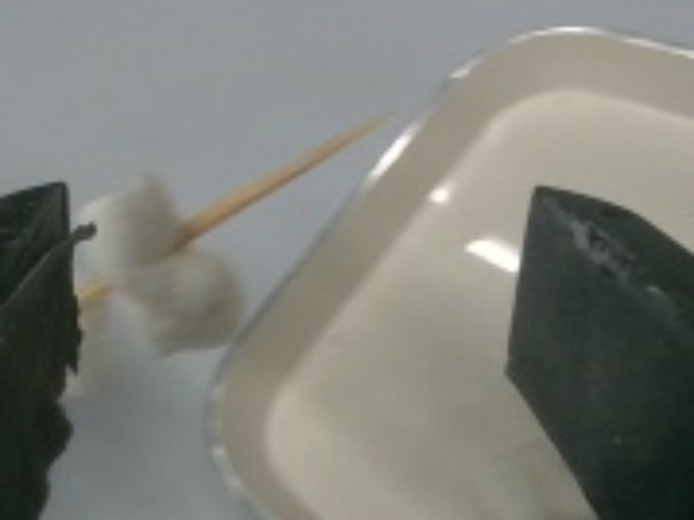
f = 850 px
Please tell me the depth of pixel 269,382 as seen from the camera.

222 millimetres.

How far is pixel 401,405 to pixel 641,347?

133 millimetres.

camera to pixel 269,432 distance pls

219 millimetres.

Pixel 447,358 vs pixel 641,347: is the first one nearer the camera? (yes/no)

No.

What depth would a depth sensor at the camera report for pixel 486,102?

245 millimetres.

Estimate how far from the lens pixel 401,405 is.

213 millimetres.

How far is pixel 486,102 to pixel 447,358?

76 millimetres.

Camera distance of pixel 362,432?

213 millimetres.

